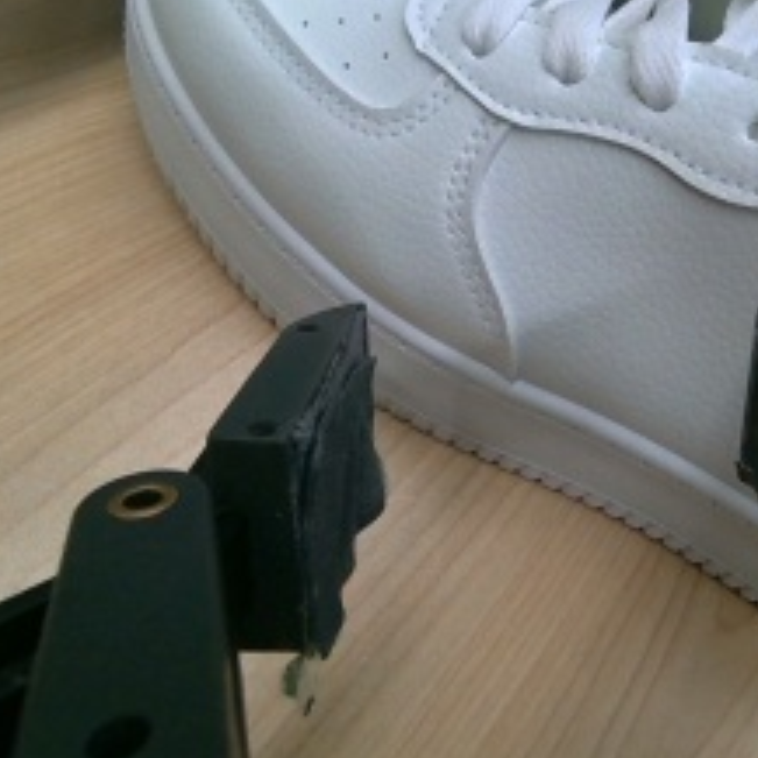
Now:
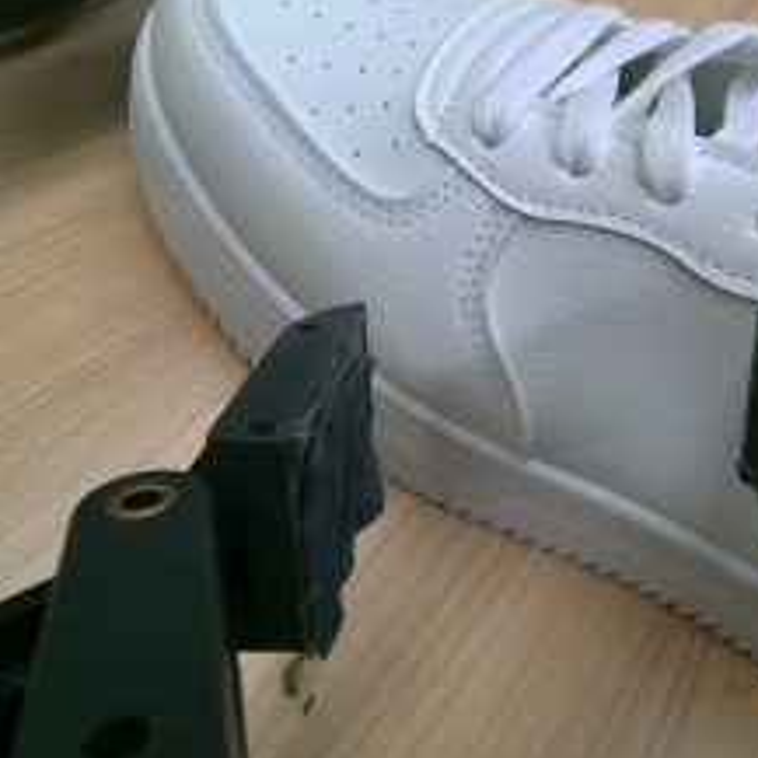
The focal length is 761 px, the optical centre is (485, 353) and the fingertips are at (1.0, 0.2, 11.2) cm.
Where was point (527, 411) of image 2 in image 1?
[514, 327]
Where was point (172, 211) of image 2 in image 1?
[165, 131]
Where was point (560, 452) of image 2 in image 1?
[546, 372]
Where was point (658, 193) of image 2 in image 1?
[648, 100]
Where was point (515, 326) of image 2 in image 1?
[501, 239]
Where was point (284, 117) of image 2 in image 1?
[274, 27]
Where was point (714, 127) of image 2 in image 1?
[711, 37]
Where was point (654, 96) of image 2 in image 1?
[651, 6]
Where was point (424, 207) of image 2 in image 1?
[412, 118]
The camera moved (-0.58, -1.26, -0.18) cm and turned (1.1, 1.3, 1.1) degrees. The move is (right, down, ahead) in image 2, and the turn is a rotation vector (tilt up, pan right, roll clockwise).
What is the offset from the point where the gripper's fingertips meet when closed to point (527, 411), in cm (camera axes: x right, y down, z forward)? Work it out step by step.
Same point in image 1: (514, 327)
Lens distortion: small
Without the rotation = (514, 327) rotated by (-1.1, -1.3, -1.1) degrees = (496, 341)
Parallax in y = 341 - 411 = -70 px
Pixels from centre = 341 - 353 = -12 px
Depth = (focal length * move down - pixels from centre * move ahead) / parallax = (761 * (-1.26) - (-12) * (-0.18)) / (-70) = (-958.86 - 2.16) / (-70) = -961.02 / (-70) = 13.7 cm
Right of the camera = (x - centre x) * depth / focal length = (527 - 485) * 13.7 / 761 = 0.8 cm
Down from the camera = (y - centre y) * depth / focal length = (411 - 353) * 13.7 / 761 = 1.0 cm
From the fingertips = (right, down, depth) - fingertips = (0.8, 1.0, 13.7) - (1.0, 0.2, 11.2) = (-0.2, 0.8, 2.5) cm
Between the fingers? no
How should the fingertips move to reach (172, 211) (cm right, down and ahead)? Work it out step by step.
Same point in image 1: (165, 131)
Lens distortion: small
Without the rotation = (165, 131) rotated by (-1.1, -1.3, -1.1) degrees = (142, 151)
Parallax in y = 151 - 211 = -60 px
Pixels from centre = 151 - 353 = -202 px
Depth = (focal length * move down - pixels from centre * move ahead) / parallax = (761 * (-1.26) - (-202) * (-0.18)) / (-60) = (-958.86 - 36.36) / (-60) = -995.22 / (-60) = 16.6 cm
Right of the camera = (x - centre x) * depth / focal length = (172 - 485) * 16.6 / 761 = -6.8 cm
Down from the camera = (y - centre y) * depth / focal length = (211 - 353) * 16.6 / 761 = -3.1 cm
From the fingertips = (right, down, depth) - fingertips = (-6.8, -3.1, 16.6) - (1.0, 0.2, 11.2) = (-7.8, -3.3, 5.4) cm
Between the fingers? no
